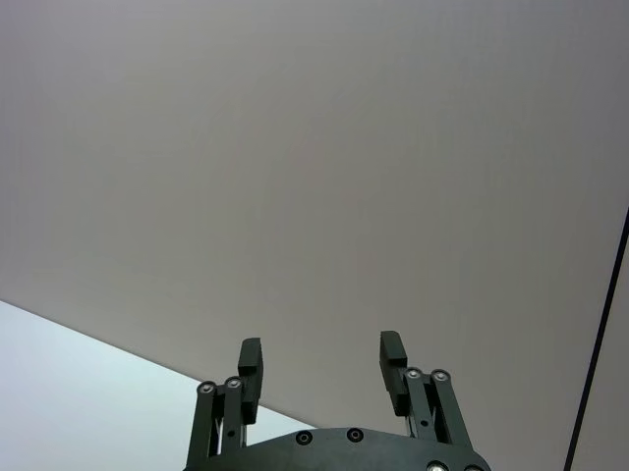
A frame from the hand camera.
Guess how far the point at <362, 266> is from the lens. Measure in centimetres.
approximately 38.1 centimetres
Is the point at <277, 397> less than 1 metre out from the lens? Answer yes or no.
yes
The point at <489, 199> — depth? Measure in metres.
approximately 0.322 metres
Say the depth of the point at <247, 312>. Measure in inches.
approximately 17.8 inches
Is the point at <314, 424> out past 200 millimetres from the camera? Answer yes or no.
yes
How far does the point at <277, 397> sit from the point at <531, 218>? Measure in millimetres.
approximately 325 millimetres
